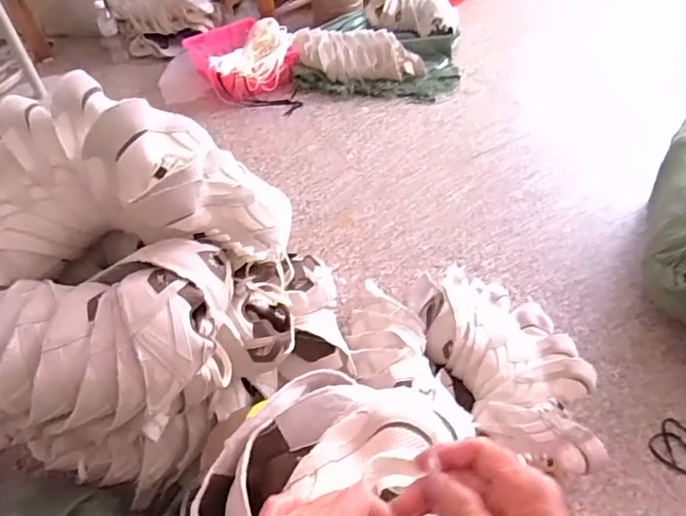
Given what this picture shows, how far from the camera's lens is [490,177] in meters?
1.381

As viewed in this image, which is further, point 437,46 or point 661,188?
point 437,46

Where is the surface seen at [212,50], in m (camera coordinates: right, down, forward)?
(-0.456, -0.722, 1.809)

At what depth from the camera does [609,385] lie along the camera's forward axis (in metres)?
0.982

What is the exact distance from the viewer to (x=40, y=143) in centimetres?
59.5

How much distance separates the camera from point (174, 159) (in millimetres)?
595

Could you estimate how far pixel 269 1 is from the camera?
189.6cm

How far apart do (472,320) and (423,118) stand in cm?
84.8

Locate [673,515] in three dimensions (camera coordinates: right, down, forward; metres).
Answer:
(0.524, 0.408, 0.822)

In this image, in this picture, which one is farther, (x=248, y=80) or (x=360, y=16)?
(x=360, y=16)

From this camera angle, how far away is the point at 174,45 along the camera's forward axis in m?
1.877

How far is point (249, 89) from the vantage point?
5.425 feet

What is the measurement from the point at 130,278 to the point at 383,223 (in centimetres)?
82.3

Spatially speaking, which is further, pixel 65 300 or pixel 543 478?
pixel 65 300

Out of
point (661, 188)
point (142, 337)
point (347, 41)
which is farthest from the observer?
point (347, 41)

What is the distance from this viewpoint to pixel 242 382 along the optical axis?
731mm

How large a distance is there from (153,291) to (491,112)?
51.89 inches

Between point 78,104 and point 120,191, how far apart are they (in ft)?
0.362

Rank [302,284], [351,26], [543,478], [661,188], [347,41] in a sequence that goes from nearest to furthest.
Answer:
1. [543,478]
2. [302,284]
3. [661,188]
4. [347,41]
5. [351,26]

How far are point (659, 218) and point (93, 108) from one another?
40.54 inches

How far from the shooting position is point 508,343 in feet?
2.968

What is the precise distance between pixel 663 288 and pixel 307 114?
3.572ft

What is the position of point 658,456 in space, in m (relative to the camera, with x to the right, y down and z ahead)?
(0.537, 0.336, 0.880)
